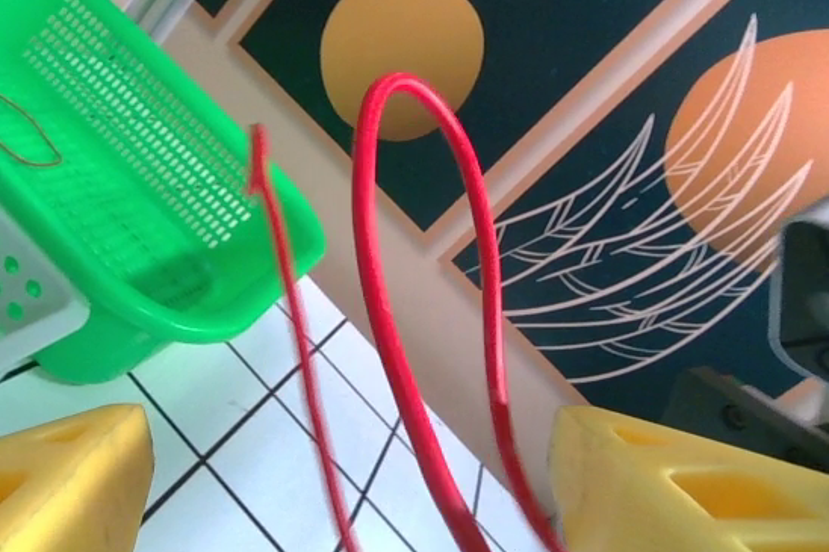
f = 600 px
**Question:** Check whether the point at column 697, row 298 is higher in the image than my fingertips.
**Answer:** yes

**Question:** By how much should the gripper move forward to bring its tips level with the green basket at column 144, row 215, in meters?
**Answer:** 0.367 m

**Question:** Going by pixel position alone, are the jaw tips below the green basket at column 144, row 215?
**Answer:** yes

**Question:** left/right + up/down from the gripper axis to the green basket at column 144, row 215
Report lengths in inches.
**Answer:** 6.5 in left / 5.7 in down

